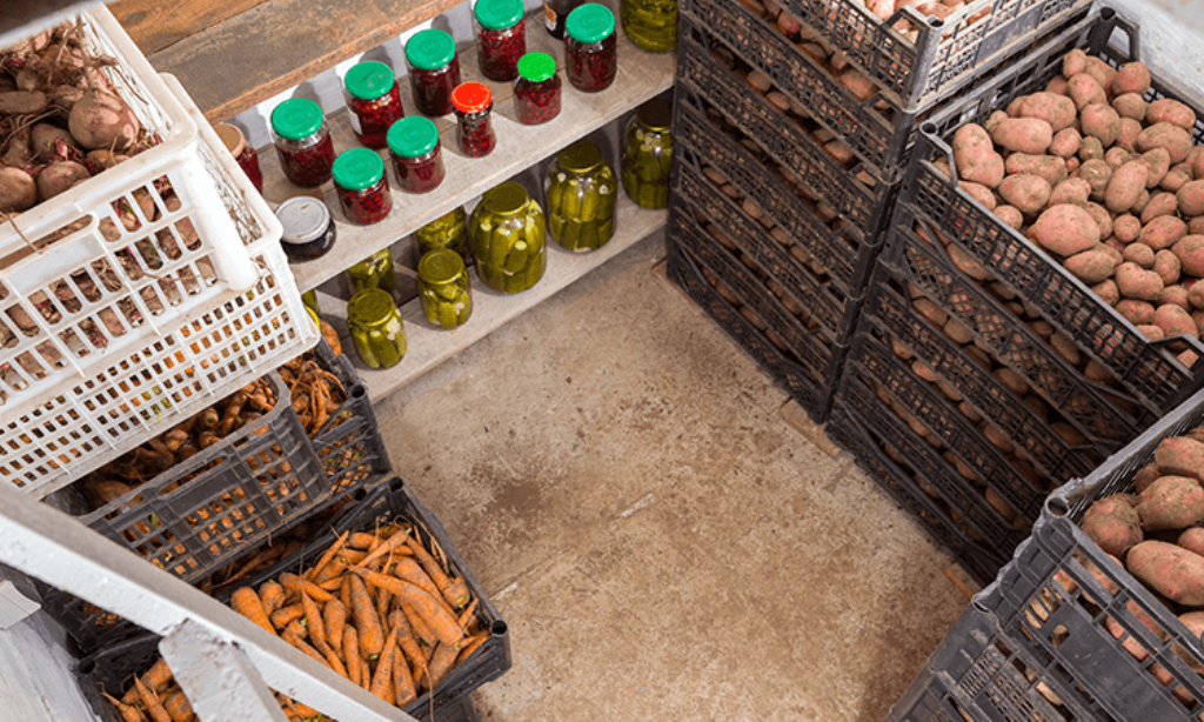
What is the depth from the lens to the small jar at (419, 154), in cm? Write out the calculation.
Edge pixels: (415, 115), (415, 193)
Actual size across the view ~ 19.8 cm
Size in the image = 193 - 115 = 78 px
Focal length ~ 950 px
Distance from the camera = focal length * actual size / size in the image = 950 * 19.8 / 78 = 241.2 cm
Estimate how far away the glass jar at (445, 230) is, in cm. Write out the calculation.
Edge pixels: (414, 233), (467, 232)
Actual size across the view ~ 16.4 cm
Size in the image = sqrt((467 - 414)**2 + (233 - 232)**2) = 53 px
Distance from the camera = focal length * actual size / size in the image = 950 * 16.4 / 53 = 294.0 cm
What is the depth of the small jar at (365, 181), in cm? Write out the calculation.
Edge pixels: (353, 148), (372, 224)
Actual size across the view ~ 19.6 cm
Size in the image = sqrt((372 - 353)**2 + (224 - 148)**2) = 78 px
Distance from the camera = focal length * actual size / size in the image = 950 * 19.6 / 78 = 238.7 cm
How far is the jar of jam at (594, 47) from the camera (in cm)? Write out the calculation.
Edge pixels: (589, 2), (591, 92)
Actual size across the view ~ 24.6 cm
Size in the image = sqrt((591 - 589)**2 + (92 - 2)**2) = 90 px
Distance from the camera = focal length * actual size / size in the image = 950 * 24.6 / 90 = 259.7 cm
